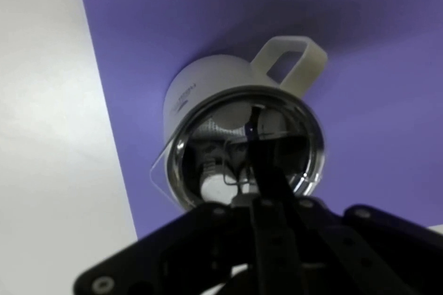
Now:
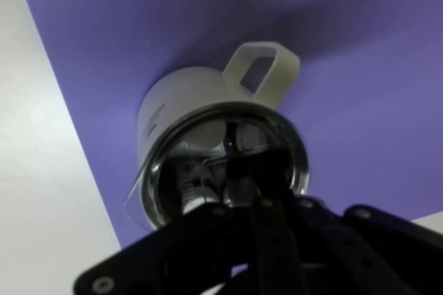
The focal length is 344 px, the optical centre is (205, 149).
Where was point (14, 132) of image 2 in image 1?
[49, 98]
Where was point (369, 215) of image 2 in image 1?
on the gripper
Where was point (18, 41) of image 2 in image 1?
[63, 13]
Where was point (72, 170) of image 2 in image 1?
[97, 141]
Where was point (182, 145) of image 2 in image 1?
[208, 123]
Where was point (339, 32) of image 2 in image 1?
[366, 36]
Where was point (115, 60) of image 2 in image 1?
[151, 40]
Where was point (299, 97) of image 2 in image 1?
[319, 95]
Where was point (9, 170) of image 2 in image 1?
[39, 133]
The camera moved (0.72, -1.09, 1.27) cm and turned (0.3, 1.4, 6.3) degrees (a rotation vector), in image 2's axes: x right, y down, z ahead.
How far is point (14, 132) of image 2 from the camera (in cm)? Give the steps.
In image 1: (49, 98)
Lens distortion: small
Corrected for the turn = (49, 98) rotated by (-0.3, -1.4, -6.3) degrees = (34, 117)
Shift in x = 34 - 14 = 20 px
Pixels from centre = 34 - 205 = -171 px
Depth = (focal length * move right - pixels from centre * move ahead) / shift = (344 * 0.72 - (-171) * 1.27) / 20 = (247.68 - (-217.17)) / 20 = 464.85 / 20 = 23.2 cm
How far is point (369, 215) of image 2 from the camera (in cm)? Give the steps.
In image 1: it moves with the camera, so can't triangulate
Estimated depth ~ 11.8 cm
